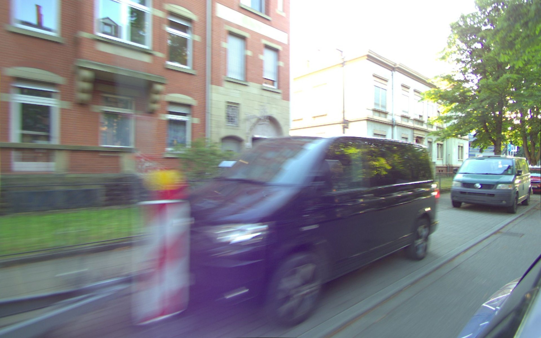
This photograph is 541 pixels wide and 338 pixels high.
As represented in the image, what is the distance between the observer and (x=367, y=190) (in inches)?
136

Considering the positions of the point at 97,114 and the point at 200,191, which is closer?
the point at 200,191

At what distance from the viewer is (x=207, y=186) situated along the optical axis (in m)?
3.26

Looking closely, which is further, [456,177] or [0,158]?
[456,177]

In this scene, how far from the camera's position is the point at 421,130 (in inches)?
1055

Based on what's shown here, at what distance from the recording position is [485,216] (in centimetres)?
852

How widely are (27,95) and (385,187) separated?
43.1ft

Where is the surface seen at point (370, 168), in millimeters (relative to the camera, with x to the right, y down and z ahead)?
(1341, 32, 3610)

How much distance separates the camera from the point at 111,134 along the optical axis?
1078 cm

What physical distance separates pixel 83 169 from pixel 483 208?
536 inches

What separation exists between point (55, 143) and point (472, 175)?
1358cm

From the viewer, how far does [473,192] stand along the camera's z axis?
9.81m

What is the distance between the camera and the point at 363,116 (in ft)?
70.1

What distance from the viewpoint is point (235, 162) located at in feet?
12.4

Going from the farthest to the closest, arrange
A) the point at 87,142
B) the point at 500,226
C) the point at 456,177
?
the point at 456,177 → the point at 87,142 → the point at 500,226

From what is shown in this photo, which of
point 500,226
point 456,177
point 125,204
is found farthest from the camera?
point 456,177

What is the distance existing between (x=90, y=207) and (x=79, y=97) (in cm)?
364

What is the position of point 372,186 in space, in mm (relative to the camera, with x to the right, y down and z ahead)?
(1362, 256, 3617)

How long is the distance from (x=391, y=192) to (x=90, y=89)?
1028 cm

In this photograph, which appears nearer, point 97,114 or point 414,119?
point 97,114

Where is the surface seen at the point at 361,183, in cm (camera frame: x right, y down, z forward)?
(120, 22, 354)

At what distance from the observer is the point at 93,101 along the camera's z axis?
32.3 feet

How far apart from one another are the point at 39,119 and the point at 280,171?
15.0 meters
